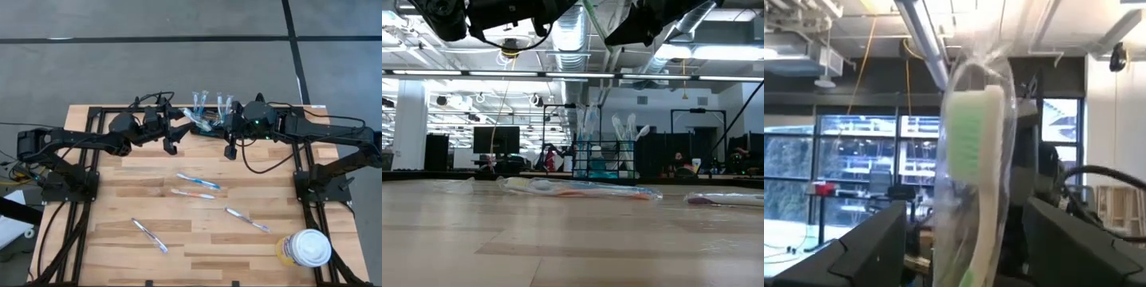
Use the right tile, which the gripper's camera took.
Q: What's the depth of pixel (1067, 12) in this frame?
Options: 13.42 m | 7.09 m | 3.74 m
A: 3.74 m
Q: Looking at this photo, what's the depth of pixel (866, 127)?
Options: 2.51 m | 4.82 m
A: 4.82 m
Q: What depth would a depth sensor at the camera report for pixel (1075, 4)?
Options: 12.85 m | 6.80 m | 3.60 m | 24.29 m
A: 3.60 m
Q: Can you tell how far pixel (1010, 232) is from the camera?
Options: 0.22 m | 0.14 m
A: 0.22 m
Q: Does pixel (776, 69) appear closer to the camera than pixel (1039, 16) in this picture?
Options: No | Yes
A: No
